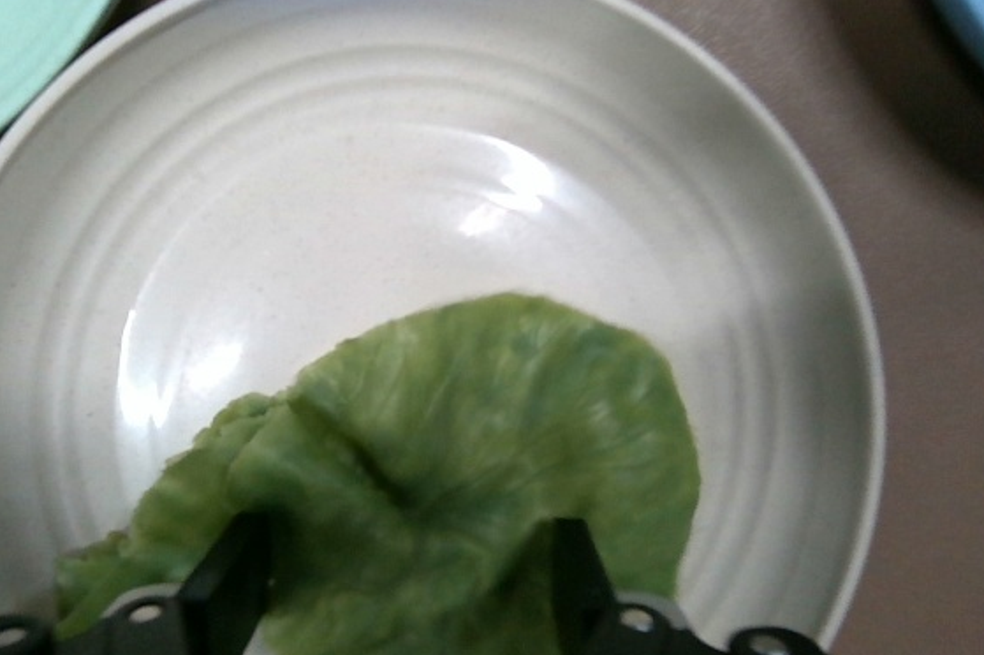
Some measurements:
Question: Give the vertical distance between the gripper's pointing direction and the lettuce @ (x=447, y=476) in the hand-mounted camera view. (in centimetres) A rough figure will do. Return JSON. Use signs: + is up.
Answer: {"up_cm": 3}

